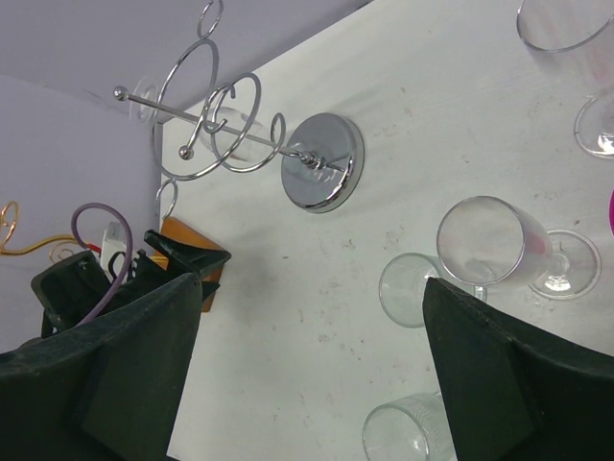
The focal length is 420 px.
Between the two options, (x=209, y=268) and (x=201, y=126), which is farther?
(x=209, y=268)

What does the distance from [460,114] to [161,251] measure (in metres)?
0.42

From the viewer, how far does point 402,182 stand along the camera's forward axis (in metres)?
0.53

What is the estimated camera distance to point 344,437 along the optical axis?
1.751 ft

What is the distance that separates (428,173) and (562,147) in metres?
0.15

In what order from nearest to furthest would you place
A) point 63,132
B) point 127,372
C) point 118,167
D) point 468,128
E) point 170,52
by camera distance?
point 127,372 < point 468,128 < point 170,52 < point 63,132 < point 118,167

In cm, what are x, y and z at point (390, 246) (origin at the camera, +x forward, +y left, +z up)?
(52.5, -10.7, -2.0)

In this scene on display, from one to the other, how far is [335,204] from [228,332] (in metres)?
0.31

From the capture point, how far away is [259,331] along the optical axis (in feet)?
2.20

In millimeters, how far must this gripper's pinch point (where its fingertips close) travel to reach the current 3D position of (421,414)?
272

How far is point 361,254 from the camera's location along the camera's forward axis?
554 mm

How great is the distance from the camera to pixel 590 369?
6.5 cm

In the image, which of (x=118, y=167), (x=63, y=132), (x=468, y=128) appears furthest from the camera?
(x=118, y=167)

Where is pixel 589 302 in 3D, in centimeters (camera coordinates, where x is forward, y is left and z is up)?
(37.2, -26.0, -6.6)

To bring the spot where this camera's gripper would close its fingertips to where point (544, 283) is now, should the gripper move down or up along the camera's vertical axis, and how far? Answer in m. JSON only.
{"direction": "down", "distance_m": 0.034}

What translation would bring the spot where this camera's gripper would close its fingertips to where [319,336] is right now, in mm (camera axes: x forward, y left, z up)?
(435, -17, -131)

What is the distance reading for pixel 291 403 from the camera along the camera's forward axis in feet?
1.99

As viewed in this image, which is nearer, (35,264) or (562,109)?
(562,109)

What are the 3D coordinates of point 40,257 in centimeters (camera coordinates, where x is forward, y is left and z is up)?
(76.7, 48.5, -5.0)

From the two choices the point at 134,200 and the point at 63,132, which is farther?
the point at 134,200

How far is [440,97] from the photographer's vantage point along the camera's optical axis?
504mm

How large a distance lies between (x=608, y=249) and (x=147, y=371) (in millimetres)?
411

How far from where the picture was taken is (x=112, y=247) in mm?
573

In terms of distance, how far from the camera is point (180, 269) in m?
0.56

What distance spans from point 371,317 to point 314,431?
184 millimetres

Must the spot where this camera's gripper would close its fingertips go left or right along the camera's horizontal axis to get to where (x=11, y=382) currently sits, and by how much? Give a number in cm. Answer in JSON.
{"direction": "left", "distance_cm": 4.2}

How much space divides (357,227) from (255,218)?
21.4cm
